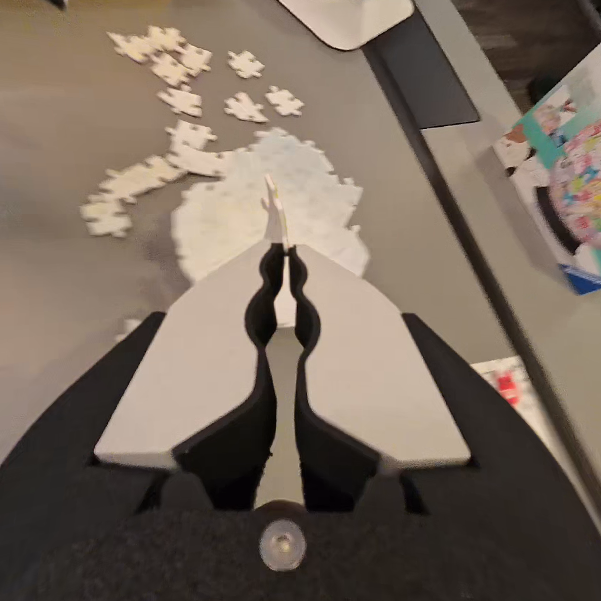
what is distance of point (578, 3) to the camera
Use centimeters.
200.2 cm

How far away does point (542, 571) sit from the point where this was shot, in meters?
0.054 m

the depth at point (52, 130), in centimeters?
30.5 cm

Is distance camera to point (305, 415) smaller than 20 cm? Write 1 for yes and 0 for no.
1

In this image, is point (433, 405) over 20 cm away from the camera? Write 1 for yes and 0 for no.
0

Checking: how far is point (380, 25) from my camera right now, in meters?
0.455 m

